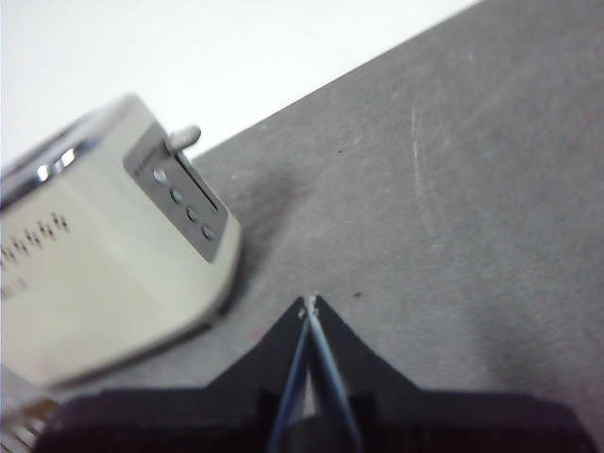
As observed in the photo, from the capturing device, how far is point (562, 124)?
343 millimetres

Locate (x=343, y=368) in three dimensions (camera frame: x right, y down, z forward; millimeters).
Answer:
(7, 29, 86)

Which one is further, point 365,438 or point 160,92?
point 160,92

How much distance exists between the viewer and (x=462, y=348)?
24.2cm

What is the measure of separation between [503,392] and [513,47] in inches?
16.48

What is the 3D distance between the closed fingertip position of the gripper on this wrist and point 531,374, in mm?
149

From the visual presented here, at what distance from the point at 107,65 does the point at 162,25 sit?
124 millimetres

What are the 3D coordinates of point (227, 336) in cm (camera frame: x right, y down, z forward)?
(-6.9, 9.4, 35.8)

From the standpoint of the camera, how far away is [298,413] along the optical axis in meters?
0.103

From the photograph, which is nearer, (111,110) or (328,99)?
(111,110)

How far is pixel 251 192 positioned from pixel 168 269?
23.8 cm

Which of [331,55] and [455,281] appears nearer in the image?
[455,281]

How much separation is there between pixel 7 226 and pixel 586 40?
0.534 meters

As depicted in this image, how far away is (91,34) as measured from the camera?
2.300 feet

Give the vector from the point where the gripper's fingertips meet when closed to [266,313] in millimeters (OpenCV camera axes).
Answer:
(-37, 45, 232)

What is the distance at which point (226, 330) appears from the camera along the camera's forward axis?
14.33 inches

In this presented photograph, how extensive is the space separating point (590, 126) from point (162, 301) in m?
0.361

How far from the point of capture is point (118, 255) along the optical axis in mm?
322

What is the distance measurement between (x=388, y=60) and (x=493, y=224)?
1.500ft

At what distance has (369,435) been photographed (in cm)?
6.1

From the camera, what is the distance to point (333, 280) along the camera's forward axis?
34.3 cm

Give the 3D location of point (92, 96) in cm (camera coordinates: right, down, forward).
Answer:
(-38.5, -22.8, 76.0)

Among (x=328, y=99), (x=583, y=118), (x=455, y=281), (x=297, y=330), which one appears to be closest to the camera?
(x=297, y=330)

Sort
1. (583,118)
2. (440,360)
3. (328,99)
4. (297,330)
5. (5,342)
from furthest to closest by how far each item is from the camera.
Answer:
(328,99) → (5,342) → (583,118) → (440,360) → (297,330)

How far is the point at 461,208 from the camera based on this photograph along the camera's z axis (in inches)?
12.95

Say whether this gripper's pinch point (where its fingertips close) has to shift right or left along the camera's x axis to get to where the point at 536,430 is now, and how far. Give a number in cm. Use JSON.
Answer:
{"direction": "right", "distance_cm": 2.7}

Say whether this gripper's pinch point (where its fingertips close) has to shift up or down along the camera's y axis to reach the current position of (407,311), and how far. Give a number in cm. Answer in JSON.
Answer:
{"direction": "down", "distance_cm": 2.8}
